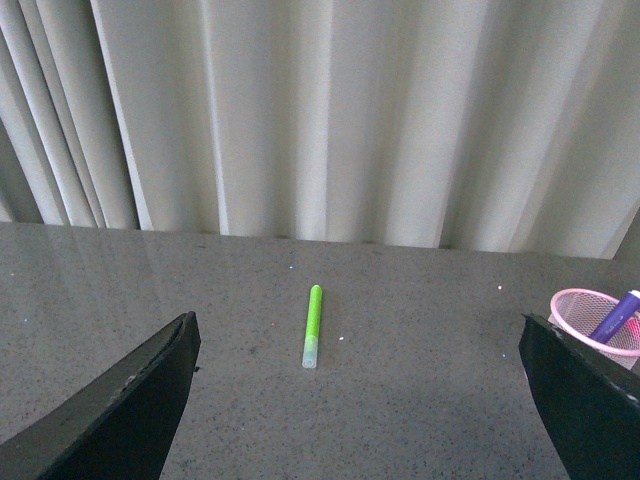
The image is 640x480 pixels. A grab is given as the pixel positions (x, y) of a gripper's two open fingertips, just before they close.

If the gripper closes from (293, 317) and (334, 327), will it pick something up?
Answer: Yes

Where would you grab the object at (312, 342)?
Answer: [[298, 325], [327, 327]]

